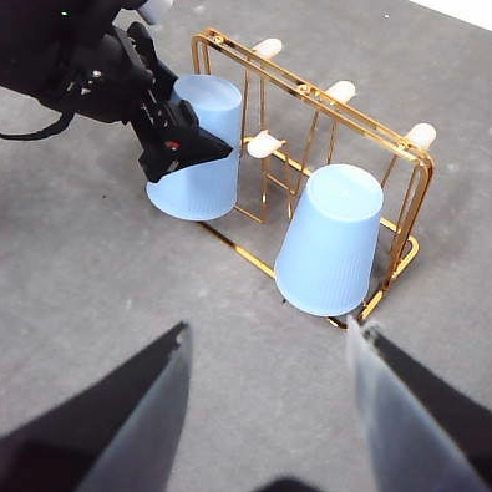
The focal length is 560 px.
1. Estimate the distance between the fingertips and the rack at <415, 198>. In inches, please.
12.3in
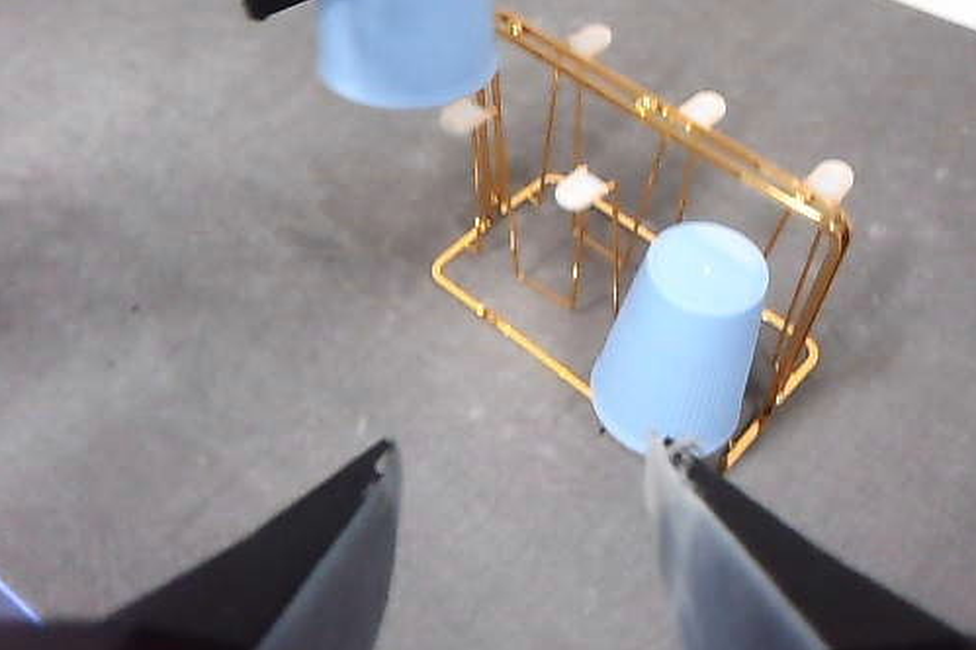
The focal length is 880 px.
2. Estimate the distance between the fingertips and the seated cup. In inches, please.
11.3in
